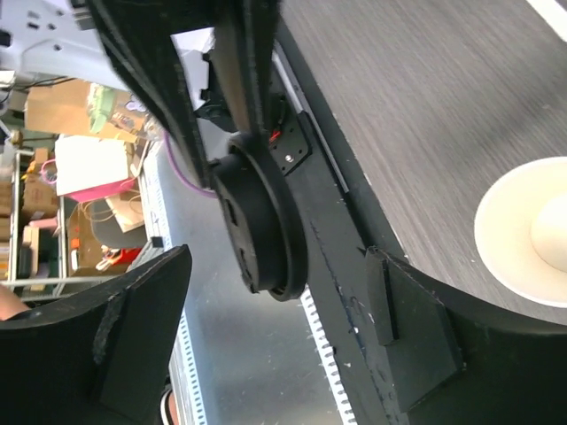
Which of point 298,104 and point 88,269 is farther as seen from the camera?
point 88,269

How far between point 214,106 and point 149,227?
584 mm

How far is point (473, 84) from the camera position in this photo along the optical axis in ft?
1.08

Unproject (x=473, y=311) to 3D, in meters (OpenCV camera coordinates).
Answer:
(0.043, 0.023, 0.078)

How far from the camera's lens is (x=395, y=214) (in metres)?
0.38

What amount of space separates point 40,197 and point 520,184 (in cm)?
458.7

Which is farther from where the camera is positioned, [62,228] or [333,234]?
[62,228]

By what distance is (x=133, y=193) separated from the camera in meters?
1.35

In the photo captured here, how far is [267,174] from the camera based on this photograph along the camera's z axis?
0.484 feet

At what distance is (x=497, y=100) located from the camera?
0.31m

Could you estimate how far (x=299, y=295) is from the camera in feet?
0.55

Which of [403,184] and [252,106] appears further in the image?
[403,184]

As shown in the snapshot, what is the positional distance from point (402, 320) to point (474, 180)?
267 mm

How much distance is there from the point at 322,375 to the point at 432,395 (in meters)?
0.39

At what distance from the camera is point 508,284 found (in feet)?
0.71

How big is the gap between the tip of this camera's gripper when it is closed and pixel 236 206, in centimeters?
2.7

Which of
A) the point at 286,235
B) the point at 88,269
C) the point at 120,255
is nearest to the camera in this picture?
the point at 286,235

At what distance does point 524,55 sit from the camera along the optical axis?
0.30 meters

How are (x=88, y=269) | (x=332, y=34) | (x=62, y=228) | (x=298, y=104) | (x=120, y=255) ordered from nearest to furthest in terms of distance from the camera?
1. (x=332, y=34)
2. (x=298, y=104)
3. (x=120, y=255)
4. (x=88, y=269)
5. (x=62, y=228)

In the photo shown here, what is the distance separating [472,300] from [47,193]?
465.1 cm

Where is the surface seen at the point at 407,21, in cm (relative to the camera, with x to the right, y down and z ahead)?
(13.8, -21.4, 38.7)

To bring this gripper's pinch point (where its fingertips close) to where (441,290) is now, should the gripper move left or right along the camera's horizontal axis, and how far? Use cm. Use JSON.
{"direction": "right", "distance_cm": 4.5}

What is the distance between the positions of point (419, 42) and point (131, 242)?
136.6 centimetres

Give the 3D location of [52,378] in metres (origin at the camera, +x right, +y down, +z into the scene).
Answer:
(-0.042, 0.030, 0.063)

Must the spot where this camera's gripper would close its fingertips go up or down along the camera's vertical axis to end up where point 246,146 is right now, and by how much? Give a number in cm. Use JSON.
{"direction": "up", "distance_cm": 4.8}

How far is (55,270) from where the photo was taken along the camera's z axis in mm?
3660

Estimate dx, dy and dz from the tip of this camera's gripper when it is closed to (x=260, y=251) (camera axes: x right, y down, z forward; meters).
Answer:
(-0.008, -0.001, 0.001)
